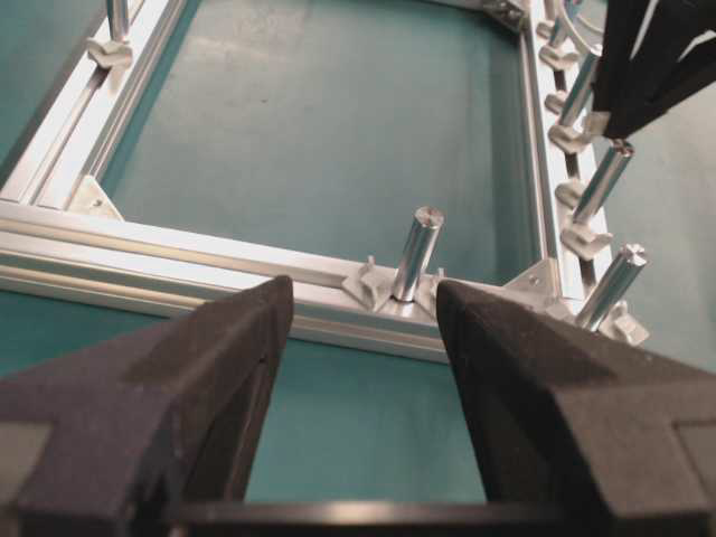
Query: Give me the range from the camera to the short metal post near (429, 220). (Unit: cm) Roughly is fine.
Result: 29 cm
